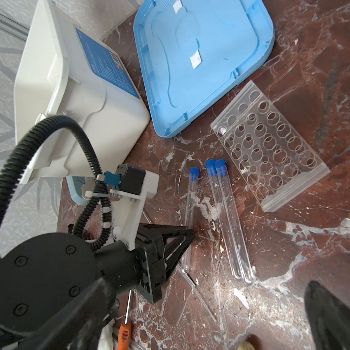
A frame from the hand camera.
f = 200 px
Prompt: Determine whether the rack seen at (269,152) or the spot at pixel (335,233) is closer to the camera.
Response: The spot at pixel (335,233)

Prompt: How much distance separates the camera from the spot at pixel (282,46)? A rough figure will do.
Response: 24 centimetres

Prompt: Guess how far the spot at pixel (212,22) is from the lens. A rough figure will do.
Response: 33 centimetres

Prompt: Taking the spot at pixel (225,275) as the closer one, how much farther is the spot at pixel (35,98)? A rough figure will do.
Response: 31 centimetres

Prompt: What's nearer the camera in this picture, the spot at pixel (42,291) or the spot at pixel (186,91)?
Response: The spot at pixel (42,291)

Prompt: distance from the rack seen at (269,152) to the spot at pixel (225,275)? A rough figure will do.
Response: 17 centimetres

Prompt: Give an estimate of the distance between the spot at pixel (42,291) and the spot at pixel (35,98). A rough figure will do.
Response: 58 centimetres

